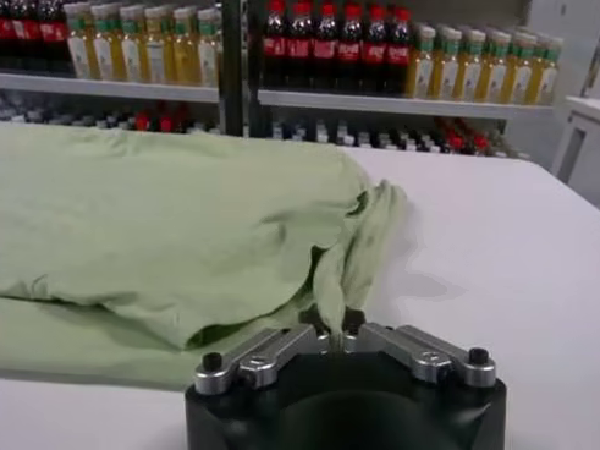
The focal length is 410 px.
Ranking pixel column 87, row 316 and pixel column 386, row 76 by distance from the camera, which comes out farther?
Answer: Pixel column 386, row 76.
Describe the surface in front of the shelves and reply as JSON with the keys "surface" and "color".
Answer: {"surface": "table", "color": "white"}
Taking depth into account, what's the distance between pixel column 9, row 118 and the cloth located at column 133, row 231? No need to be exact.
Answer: 1298 millimeters.
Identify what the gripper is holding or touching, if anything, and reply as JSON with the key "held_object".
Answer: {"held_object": "light green cloth"}
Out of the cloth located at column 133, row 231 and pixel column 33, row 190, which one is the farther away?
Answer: Pixel column 33, row 190.
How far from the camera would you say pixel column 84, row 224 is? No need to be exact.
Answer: 334 millimeters.
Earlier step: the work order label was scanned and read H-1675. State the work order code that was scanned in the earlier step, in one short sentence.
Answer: The scanned work order code was H-1675.
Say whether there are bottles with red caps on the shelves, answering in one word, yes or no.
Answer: Yes
